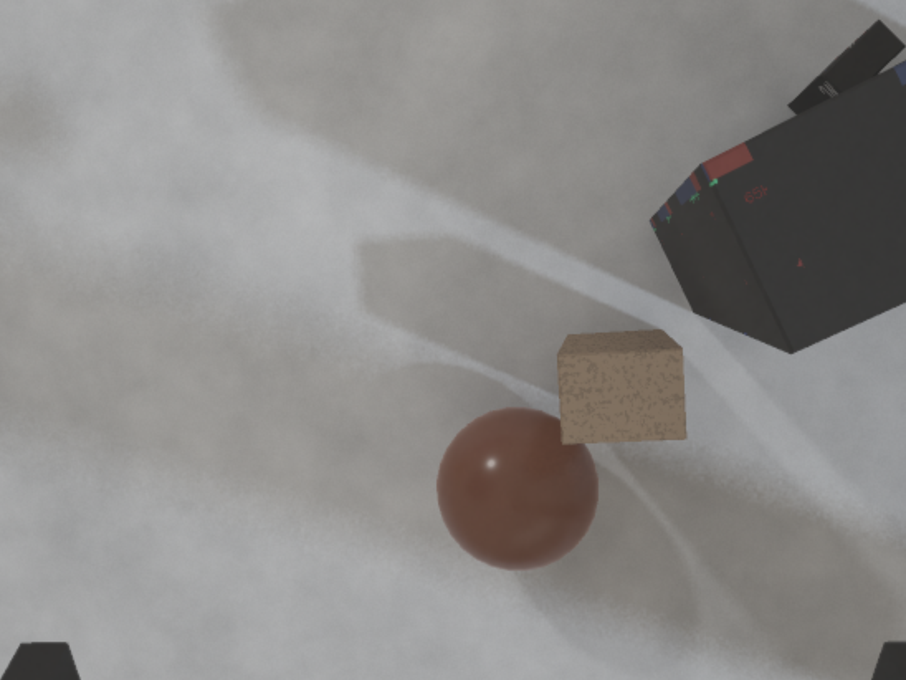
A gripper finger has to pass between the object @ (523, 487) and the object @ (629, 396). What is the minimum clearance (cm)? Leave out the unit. 0.5
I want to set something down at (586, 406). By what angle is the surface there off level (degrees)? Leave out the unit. 0
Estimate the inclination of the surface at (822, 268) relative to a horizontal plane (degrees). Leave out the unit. 0
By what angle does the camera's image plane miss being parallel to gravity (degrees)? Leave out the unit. 80
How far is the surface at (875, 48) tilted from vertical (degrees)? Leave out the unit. 90
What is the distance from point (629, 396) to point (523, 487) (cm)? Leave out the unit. 6.4
